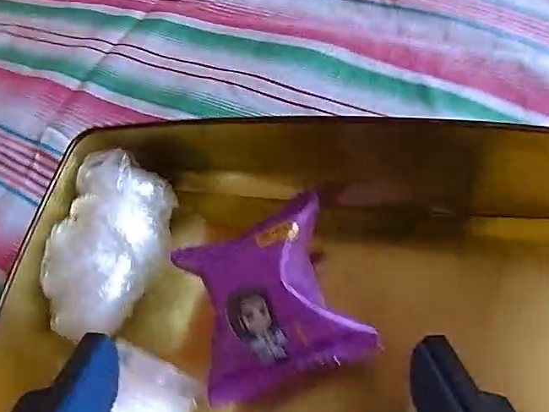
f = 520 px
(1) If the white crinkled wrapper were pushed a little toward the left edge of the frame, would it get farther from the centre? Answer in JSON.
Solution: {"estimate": "yes"}
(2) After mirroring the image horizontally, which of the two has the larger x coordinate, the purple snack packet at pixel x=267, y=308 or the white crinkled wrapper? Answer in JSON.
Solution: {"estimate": "the white crinkled wrapper"}
